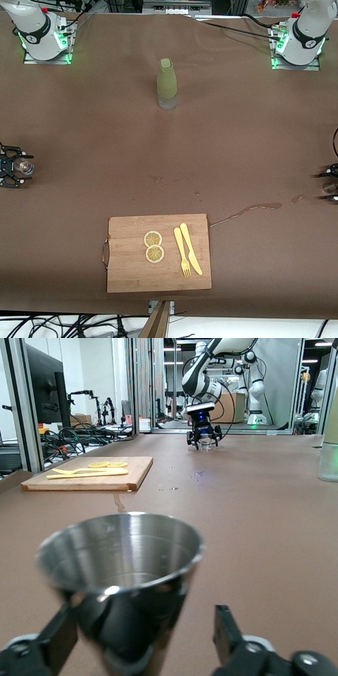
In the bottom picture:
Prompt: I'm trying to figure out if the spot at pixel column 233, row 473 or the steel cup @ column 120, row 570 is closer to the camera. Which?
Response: the steel cup @ column 120, row 570

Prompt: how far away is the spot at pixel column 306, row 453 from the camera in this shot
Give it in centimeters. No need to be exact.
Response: 103cm

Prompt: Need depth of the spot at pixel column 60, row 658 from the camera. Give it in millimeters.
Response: 127mm

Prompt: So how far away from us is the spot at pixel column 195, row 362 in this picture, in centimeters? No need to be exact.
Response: 120cm

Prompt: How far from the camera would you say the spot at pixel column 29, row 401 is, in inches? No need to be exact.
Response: 24in

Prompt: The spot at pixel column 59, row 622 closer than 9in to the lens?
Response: yes

